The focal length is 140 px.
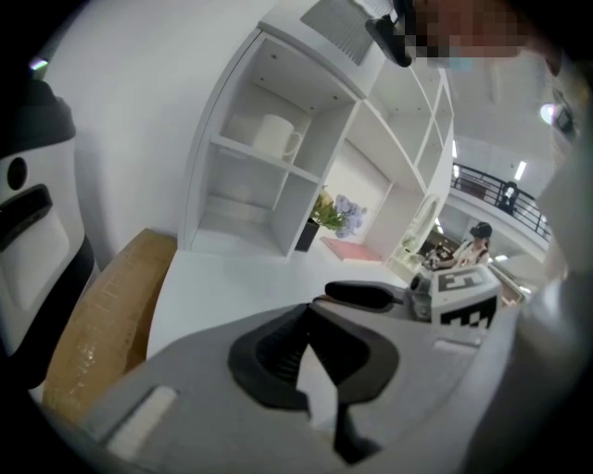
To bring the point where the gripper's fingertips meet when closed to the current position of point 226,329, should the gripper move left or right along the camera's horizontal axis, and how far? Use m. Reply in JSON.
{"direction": "left", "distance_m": 0.051}

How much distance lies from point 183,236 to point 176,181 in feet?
0.92

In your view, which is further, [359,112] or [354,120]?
[354,120]

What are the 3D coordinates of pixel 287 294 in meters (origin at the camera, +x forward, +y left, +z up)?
(0.333, 0.035, -0.147)

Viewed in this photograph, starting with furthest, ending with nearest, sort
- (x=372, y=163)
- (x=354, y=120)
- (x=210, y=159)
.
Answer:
(x=372, y=163)
(x=354, y=120)
(x=210, y=159)

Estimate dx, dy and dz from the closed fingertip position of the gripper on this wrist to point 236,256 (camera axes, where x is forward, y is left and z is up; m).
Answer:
(0.243, 0.183, -0.003)

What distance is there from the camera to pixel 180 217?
240 mm

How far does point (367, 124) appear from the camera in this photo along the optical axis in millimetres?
385

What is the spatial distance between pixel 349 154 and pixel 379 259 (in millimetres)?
686

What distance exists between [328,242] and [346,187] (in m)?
0.32

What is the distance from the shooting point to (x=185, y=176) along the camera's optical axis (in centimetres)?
21.1

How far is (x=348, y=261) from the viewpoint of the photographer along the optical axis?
0.68 metres

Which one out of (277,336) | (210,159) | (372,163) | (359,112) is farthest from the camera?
(372,163)

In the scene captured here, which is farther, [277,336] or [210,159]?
[210,159]

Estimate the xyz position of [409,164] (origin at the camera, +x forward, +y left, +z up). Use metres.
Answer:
(0.492, -0.478, 0.321)

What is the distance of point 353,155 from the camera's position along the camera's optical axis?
25.56 inches

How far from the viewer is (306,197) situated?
40.1cm

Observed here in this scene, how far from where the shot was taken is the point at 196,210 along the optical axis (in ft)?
0.99

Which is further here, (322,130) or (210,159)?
(322,130)

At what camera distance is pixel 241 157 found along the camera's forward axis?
44.5cm

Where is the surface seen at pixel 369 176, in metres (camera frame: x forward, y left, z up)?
(0.761, -0.408, 0.364)

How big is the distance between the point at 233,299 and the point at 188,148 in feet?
1.63

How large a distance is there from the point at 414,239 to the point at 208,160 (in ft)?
5.77

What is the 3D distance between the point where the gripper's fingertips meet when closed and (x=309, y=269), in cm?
37.1

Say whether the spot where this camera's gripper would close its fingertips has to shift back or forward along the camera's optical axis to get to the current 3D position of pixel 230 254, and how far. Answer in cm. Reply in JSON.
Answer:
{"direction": "forward", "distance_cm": 23.9}

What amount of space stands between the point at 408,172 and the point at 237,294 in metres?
0.87

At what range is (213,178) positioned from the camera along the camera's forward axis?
436mm
